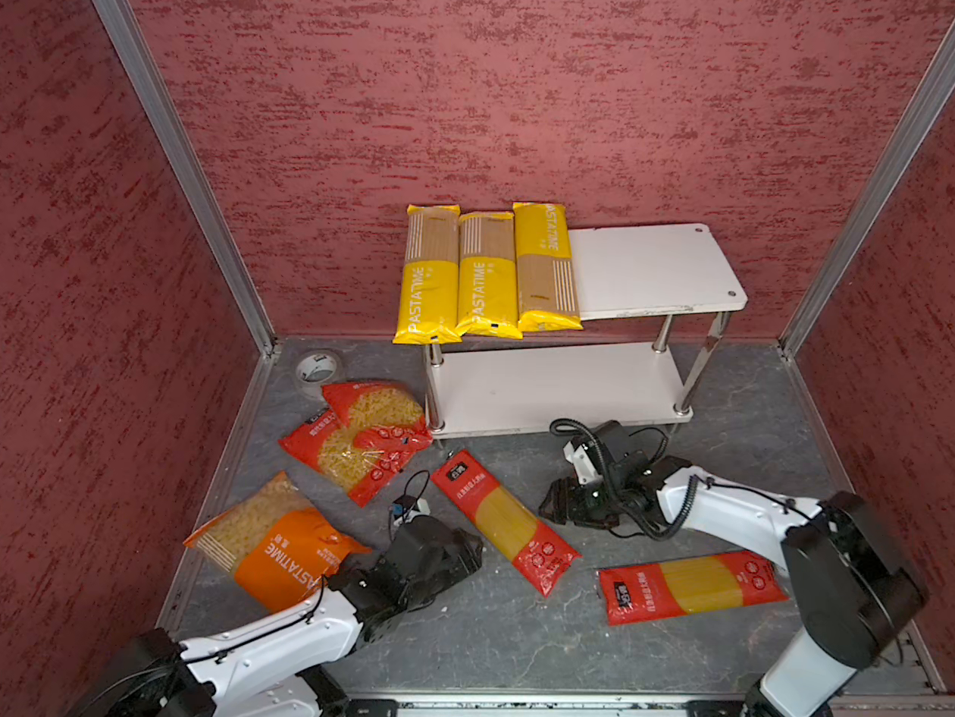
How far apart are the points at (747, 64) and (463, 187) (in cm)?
47.9
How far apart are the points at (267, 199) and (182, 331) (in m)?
0.279
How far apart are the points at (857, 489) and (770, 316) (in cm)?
39.9
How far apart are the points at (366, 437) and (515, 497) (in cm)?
27.8
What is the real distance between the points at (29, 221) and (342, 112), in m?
0.452
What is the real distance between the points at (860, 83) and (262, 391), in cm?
120.4
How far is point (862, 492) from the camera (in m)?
1.033
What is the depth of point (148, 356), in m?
0.859
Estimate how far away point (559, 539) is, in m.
0.928
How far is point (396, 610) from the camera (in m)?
0.643
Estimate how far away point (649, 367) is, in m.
1.135
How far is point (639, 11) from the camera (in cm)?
76.2
